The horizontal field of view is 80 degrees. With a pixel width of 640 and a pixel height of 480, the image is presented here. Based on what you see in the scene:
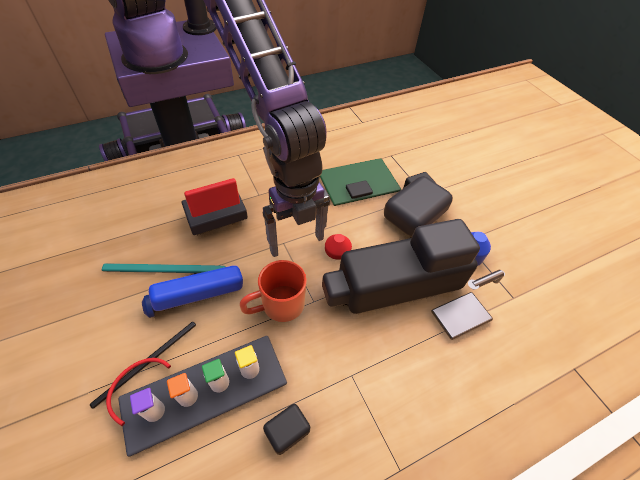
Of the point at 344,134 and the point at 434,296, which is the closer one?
the point at 434,296

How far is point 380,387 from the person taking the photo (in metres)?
0.579

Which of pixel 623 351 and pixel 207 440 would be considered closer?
pixel 207 440

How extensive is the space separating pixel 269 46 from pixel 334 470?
56.7cm

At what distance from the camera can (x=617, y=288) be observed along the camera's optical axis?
0.707 meters

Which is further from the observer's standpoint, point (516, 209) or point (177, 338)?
point (516, 209)

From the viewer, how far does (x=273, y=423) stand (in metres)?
0.515

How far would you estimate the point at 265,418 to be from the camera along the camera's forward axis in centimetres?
54.6

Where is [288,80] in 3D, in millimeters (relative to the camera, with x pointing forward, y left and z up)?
(485, 40, 204)

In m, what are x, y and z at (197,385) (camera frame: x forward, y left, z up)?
(0.558, 0.181, -0.214)

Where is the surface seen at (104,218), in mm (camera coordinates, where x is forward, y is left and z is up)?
(755, 430, 43)

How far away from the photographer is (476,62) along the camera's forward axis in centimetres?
233.9

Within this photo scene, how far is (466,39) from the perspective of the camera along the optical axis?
7.716 ft

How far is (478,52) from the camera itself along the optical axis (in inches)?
90.60

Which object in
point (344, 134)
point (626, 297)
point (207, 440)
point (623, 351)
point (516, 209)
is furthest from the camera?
point (344, 134)

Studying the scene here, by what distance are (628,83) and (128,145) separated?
203.5cm

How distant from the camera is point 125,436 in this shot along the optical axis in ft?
1.687

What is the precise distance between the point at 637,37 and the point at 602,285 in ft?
4.840

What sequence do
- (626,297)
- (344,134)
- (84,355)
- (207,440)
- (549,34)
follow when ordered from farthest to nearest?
1. (549,34)
2. (344,134)
3. (626,297)
4. (84,355)
5. (207,440)

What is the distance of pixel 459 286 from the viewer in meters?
0.667

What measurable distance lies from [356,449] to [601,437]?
35.3 centimetres

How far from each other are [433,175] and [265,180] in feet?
1.260

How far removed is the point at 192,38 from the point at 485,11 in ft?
6.237
